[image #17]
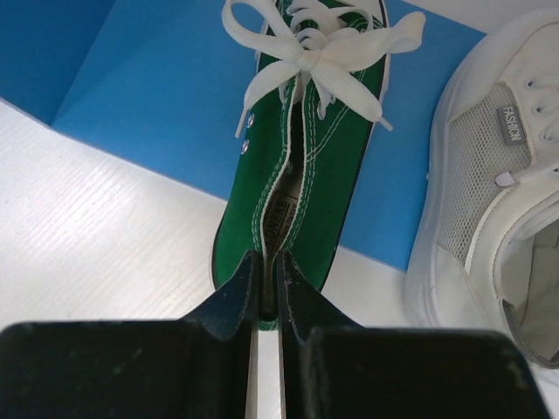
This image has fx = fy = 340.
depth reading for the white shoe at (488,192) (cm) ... 18.7
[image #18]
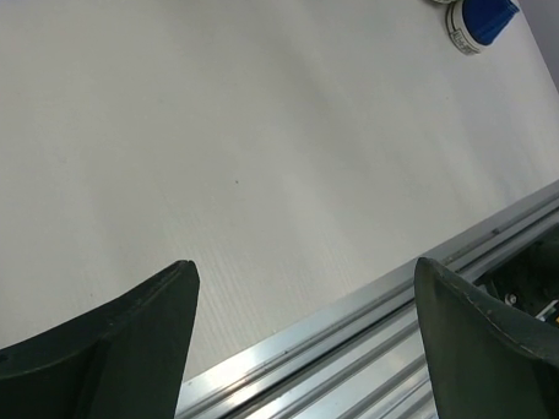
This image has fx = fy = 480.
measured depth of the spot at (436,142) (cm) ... 51.8
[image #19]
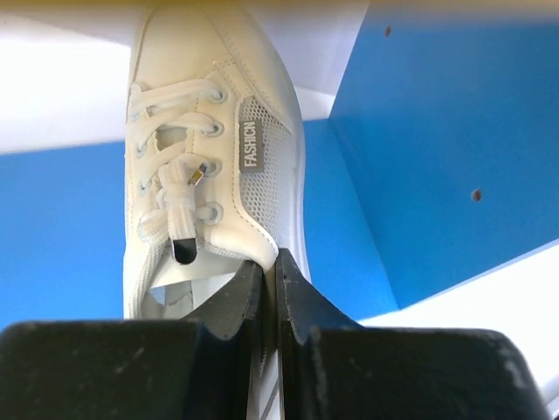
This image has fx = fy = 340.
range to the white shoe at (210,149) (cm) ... 14.1
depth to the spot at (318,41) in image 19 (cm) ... 33.3
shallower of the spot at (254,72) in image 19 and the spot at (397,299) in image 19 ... spot at (254,72) in image 19
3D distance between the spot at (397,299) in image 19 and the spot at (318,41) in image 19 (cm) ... 25.1
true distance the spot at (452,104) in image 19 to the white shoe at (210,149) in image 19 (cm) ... 13.1
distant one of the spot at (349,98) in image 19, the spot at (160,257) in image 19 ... spot at (349,98) in image 19
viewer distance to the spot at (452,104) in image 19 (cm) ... 18.1
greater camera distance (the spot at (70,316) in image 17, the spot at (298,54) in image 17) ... spot at (70,316) in image 17
